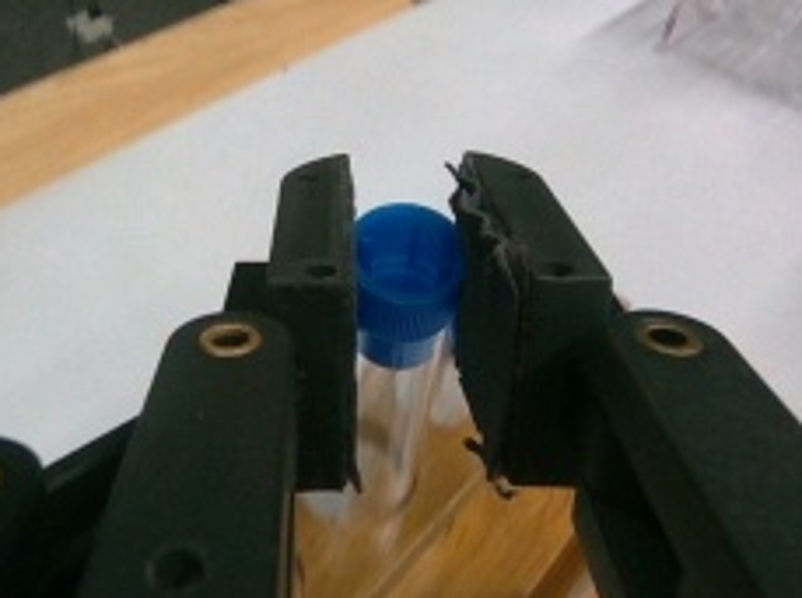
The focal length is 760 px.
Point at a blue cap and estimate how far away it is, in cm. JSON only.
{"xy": [408, 236], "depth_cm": 9.7}
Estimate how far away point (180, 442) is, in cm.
5.8
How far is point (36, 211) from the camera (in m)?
0.31
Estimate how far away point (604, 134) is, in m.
0.36
